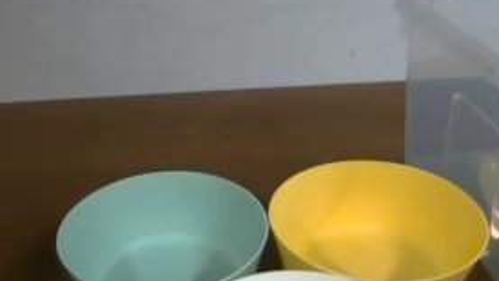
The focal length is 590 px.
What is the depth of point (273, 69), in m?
0.607
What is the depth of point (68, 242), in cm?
33.4
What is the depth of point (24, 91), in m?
0.623
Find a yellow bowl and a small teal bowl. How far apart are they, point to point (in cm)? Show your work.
Yellow bowl: at (376, 223), depth ≈ 39.0 cm
Small teal bowl: at (162, 236), depth ≈ 39.3 cm
Offset across the image ≈ 14.2 cm
Depth offset = 39.3 − 39.0 = 0.3 cm
Total distance = √(offset across the image² + depth offset²) = √(14.2² + 0.3²) = 14.2 cm
